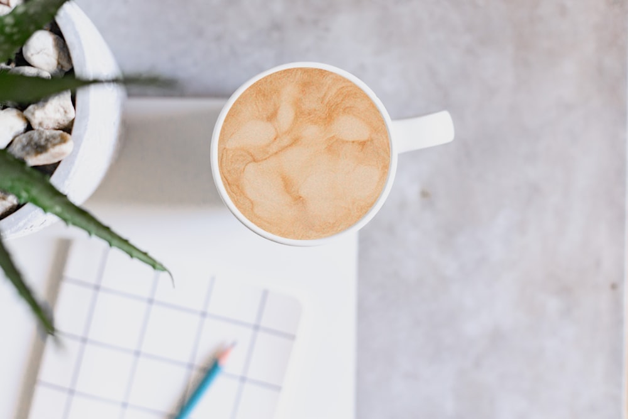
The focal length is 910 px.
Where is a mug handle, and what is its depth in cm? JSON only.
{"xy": [422, 131], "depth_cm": 44.1}
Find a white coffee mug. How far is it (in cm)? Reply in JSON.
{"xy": [397, 139], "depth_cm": 43.7}
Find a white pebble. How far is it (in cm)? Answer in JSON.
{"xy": [41, 146], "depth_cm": 39.1}
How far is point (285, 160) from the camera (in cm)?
43.4
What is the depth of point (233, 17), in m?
0.52
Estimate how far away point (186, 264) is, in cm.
48.1
